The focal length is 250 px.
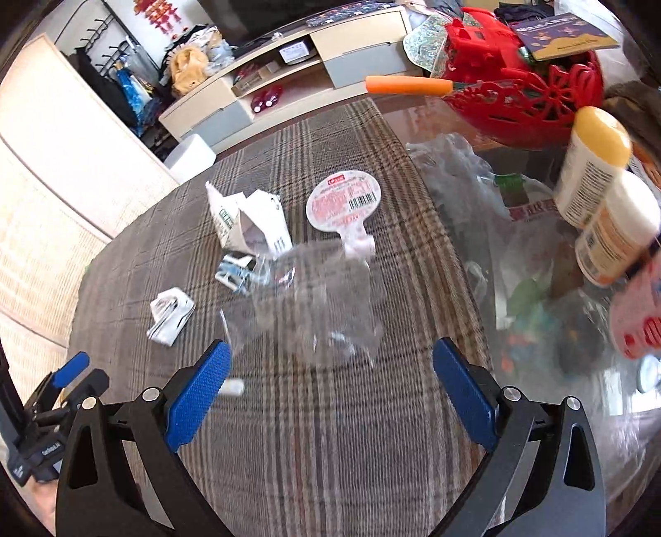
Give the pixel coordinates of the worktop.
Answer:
[455, 124]

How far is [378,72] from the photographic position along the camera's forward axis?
997 mm

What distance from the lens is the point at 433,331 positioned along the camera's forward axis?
0.157m

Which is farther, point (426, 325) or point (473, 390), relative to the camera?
point (426, 325)

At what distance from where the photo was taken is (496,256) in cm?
24.9

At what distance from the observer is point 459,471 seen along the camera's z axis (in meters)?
0.105

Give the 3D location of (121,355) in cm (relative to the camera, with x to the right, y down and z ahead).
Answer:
(-32.1, 12.9, 27.8)

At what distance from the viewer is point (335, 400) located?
160mm

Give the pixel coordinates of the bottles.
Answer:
(595, 174)

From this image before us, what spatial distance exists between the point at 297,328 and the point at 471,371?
0.465 ft

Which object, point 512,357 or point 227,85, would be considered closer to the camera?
point 512,357

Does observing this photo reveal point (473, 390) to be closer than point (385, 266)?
Yes

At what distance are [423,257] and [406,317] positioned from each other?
48 mm

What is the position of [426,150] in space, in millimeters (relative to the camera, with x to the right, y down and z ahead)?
(148, -186, 336)

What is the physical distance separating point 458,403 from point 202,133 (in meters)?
1.659

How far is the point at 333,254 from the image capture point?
21.5 cm

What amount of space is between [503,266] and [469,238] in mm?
56

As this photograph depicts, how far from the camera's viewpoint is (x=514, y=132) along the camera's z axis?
0.157 metres

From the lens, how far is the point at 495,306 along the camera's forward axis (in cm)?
22.5
